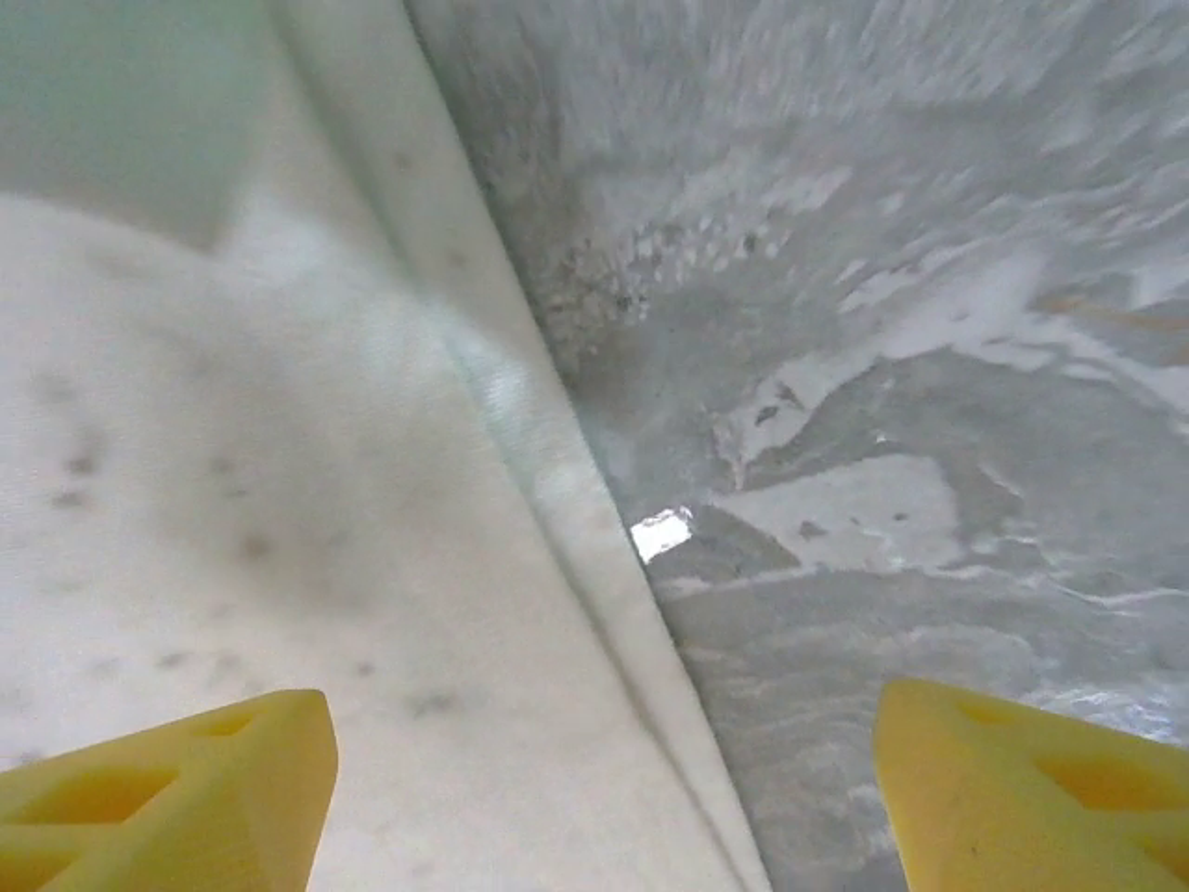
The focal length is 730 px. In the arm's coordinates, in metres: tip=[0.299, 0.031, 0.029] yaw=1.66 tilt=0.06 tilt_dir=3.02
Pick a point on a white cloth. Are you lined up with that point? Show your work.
White cloth: at (266, 487)
Spot straight below the gripper: (602, 634)
Offset right in the picture ≈ -0.045 m
Offset up in the picture ≈ 0.027 m
Picture right, in the arm's axes = (cos(yaw), sin(yaw)) = (cos(1.66), sin(1.66)) = (-0.089, 0.996)
Picture up, in the arm's axes = (-sin(yaw), cos(yaw)) = (-0.996, -0.089)
Move = offset right · picture right + offset up · picture up = -0.045 · (-0.089, 0.996) + 0.027 · (-0.996, -0.089) = (-0.023, -0.047) m
New position = tip + move = (0.299, 0.031) + (-0.023, -0.047) = (0.276, -0.016) m
Distance to move = √((-0.023)² + (-0.047)²) = 0.052 m
Lined up (within 0.02 m)? 0.052 ≥ 0.02, so no
